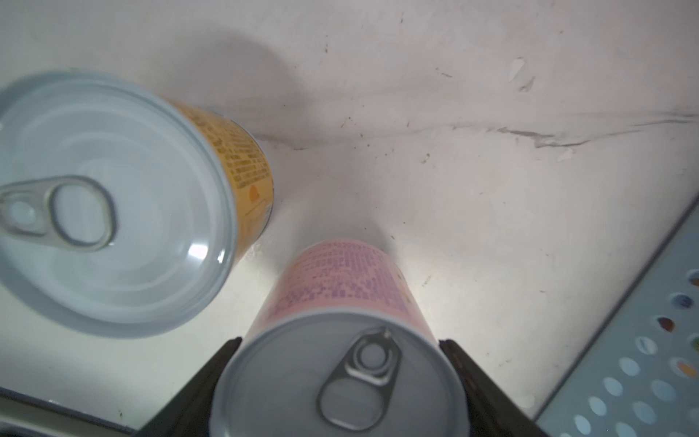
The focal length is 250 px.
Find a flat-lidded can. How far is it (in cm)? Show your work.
Pixel: (137, 187)
Edges: (136, 86), (136, 336)
Span in the image = 336 - 86 = 250 px
Actual span: about 7.3 cm
Depth = focal length * actual span / span in the image = 250 * 7.3 / 250 = 7.3 cm
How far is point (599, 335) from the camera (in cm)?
16.7
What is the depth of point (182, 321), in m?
0.081
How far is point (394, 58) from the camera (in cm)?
12.1
